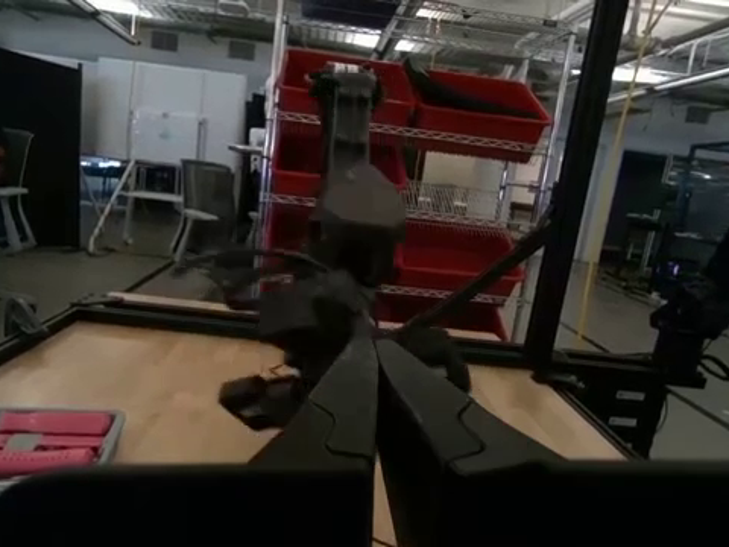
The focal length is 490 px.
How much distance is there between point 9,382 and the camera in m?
0.52

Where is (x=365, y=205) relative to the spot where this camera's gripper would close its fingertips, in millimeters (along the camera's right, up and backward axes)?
(-4, 70, -257)

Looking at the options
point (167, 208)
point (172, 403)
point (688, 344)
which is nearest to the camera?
point (172, 403)

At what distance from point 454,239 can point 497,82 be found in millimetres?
662

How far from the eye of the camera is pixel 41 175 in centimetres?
348.5

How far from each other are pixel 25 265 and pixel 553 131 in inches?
140.59

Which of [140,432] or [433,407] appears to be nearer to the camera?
[433,407]

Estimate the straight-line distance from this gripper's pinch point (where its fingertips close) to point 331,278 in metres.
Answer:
0.24

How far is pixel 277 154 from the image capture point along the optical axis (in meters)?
2.02

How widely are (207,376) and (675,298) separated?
74.8cm

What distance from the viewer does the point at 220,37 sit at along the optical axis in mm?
4653

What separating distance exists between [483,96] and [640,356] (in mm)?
1409

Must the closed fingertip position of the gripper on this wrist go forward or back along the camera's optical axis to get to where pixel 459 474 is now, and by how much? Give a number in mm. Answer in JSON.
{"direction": "back", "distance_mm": 50}

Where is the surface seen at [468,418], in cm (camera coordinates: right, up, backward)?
(1.5, -2.0, -7.0)

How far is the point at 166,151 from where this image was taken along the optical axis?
4232mm

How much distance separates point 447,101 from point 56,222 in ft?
10.51

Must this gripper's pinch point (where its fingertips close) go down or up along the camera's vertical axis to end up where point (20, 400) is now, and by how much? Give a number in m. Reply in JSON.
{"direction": "down", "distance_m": 0.112}

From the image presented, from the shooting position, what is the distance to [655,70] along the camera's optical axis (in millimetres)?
4817

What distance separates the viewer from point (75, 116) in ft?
12.34

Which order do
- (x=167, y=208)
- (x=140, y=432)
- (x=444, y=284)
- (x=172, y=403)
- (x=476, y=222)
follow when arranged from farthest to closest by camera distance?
(x=167, y=208)
(x=476, y=222)
(x=444, y=284)
(x=172, y=403)
(x=140, y=432)

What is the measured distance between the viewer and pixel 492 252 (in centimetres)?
220.7

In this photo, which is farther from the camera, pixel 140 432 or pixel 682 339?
pixel 682 339

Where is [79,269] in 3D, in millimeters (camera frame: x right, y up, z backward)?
(-2089, 28, -3477)

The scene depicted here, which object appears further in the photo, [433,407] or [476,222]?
[476,222]

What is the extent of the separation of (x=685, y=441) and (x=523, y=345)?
88.60 inches

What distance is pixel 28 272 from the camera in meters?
3.28

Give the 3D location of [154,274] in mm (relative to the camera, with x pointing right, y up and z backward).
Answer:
(-1530, -5, -3488)
